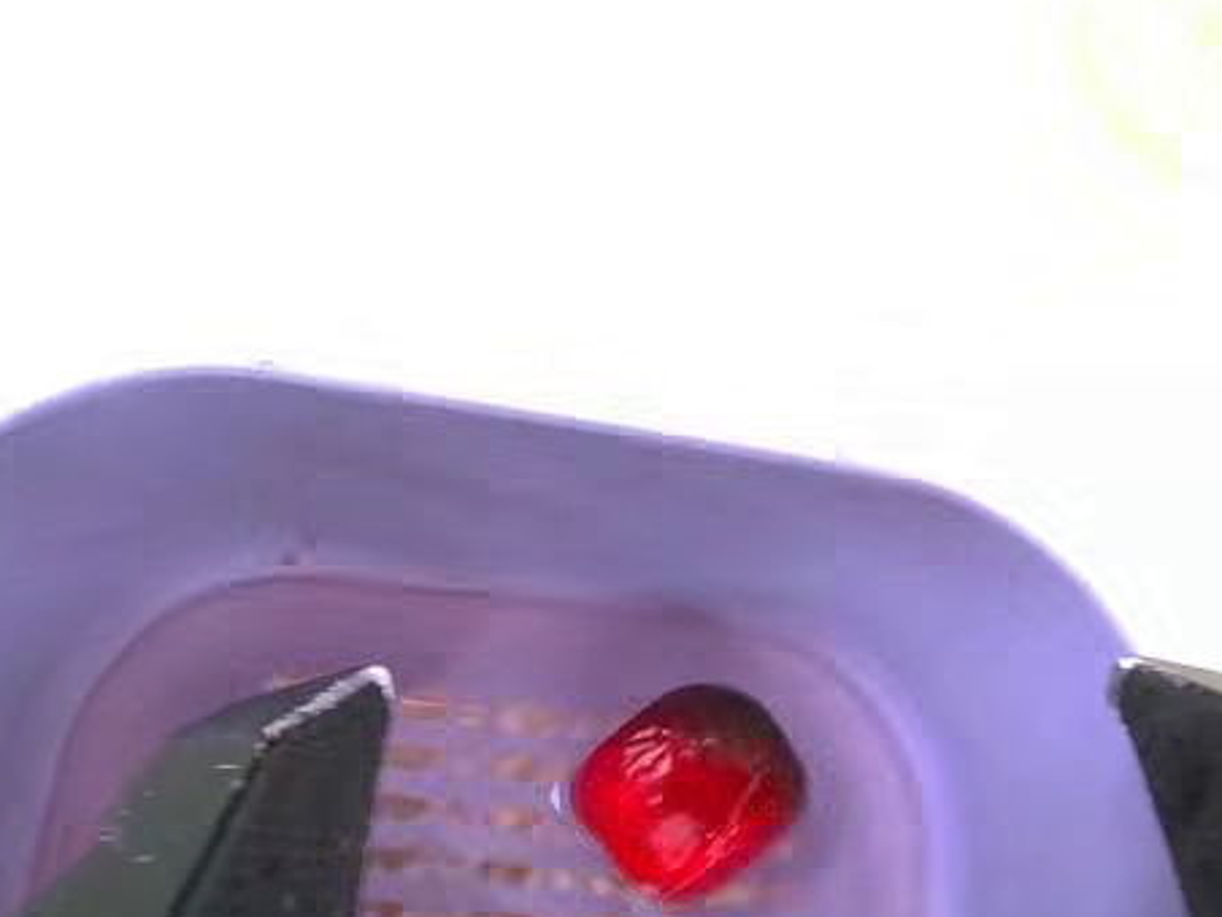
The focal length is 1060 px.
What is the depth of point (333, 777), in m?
0.084
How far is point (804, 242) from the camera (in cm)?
22.2
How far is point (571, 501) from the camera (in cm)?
13.6
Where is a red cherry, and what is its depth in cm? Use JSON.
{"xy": [696, 785], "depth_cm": 15.5}
